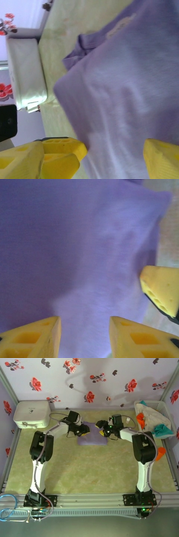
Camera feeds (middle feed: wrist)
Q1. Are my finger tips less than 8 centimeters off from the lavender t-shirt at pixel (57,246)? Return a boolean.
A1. True

